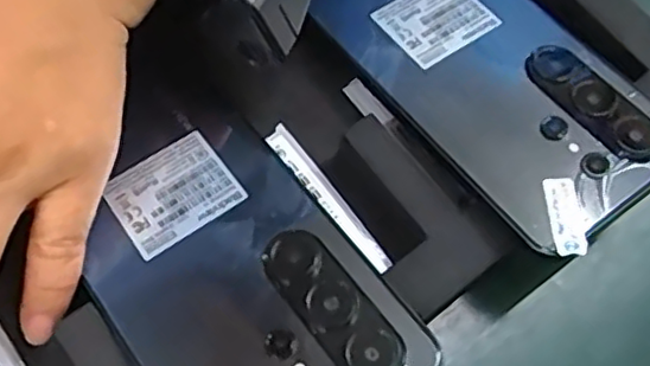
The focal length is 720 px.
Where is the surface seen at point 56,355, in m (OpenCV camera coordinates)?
(-0.089, 0.057, 0.245)

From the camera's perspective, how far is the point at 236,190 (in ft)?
0.823

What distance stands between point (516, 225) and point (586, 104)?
0.185 ft

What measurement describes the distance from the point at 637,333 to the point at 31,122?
22.9 centimetres

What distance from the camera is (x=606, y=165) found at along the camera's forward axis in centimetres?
24.9

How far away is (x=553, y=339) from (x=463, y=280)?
5.1 centimetres

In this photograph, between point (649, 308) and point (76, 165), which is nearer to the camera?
point (76, 165)

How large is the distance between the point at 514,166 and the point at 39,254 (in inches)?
6.26

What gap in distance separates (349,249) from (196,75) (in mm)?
85

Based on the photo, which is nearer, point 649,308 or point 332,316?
point 332,316

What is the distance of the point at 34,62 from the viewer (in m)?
0.214

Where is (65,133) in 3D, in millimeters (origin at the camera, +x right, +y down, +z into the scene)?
(-78, -15, 220)

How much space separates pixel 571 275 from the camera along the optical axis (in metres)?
0.279

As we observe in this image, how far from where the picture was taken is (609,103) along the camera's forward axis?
26.1 cm

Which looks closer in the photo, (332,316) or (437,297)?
(332,316)

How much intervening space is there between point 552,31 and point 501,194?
78 mm

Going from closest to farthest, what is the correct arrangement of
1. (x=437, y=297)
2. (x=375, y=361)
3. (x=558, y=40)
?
(x=375, y=361) < (x=437, y=297) < (x=558, y=40)

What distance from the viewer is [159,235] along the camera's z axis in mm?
244

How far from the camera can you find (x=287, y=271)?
0.770ft

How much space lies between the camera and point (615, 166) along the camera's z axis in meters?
0.248

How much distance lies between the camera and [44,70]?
21.5 cm

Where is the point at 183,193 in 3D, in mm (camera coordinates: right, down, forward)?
(-49, 4, 251)

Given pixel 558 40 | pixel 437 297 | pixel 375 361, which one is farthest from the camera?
pixel 558 40
